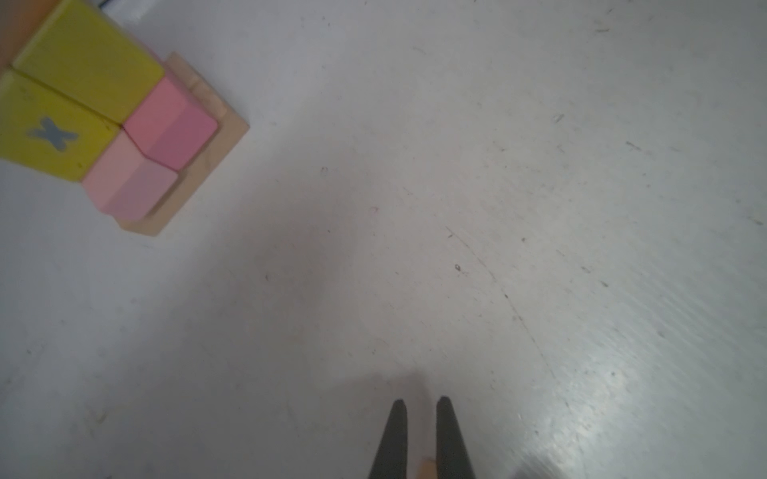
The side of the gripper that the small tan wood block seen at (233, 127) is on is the left.
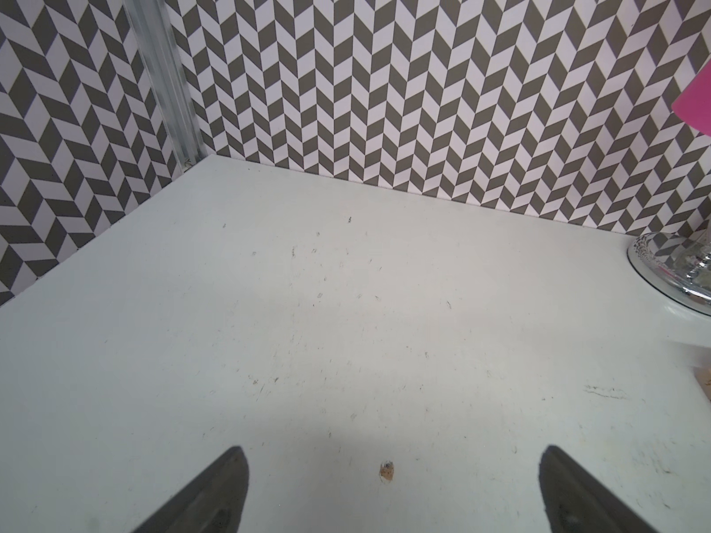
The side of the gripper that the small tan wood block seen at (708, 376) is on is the right.
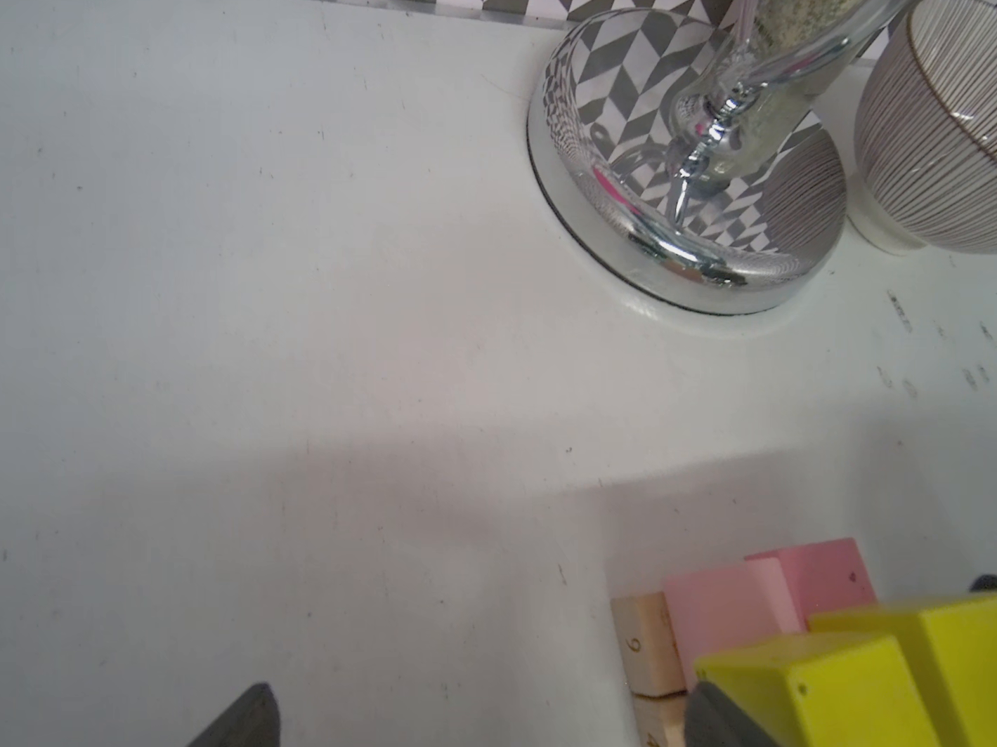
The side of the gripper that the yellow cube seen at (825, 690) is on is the right.
